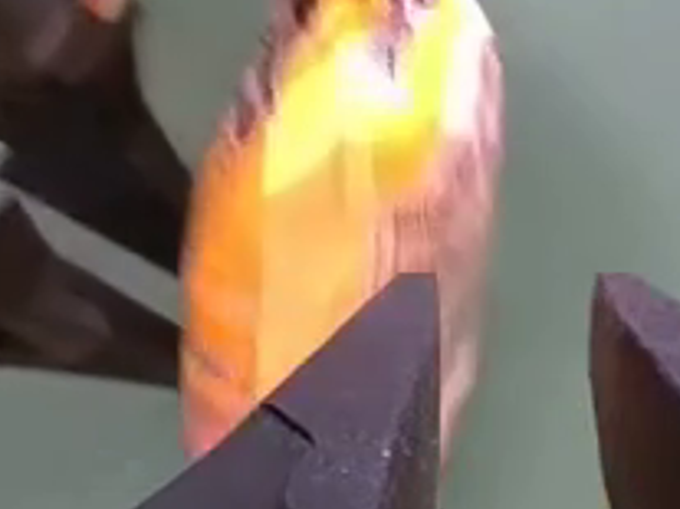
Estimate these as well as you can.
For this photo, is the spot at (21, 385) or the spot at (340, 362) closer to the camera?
The spot at (340, 362)
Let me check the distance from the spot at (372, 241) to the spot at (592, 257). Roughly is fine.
66mm
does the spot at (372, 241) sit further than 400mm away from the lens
No
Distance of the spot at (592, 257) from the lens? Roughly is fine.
223mm
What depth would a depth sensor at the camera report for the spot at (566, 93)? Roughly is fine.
239mm
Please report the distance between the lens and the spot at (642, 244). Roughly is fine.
217mm
